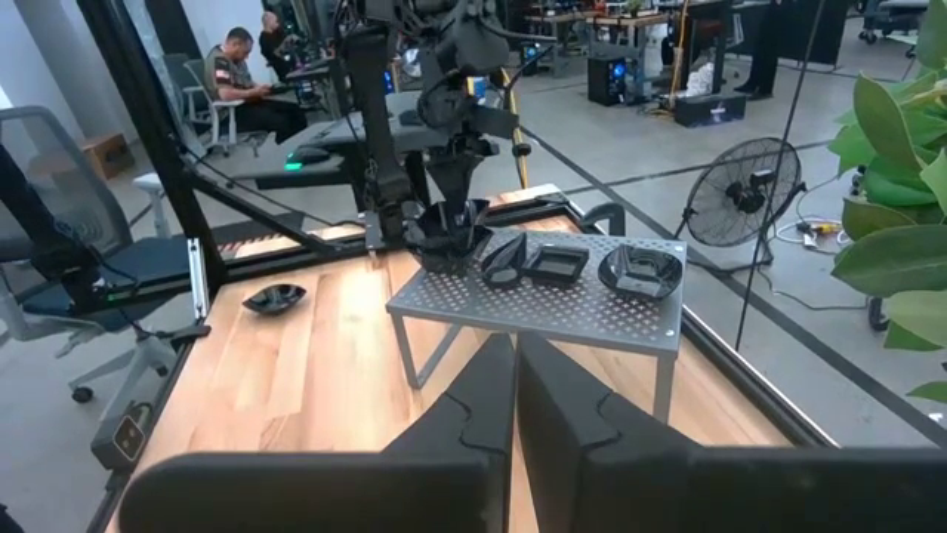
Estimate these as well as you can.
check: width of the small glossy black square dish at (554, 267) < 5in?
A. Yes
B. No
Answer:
A. Yes
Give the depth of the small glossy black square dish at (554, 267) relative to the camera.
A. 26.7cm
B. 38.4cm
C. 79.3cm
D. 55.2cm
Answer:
D. 55.2cm
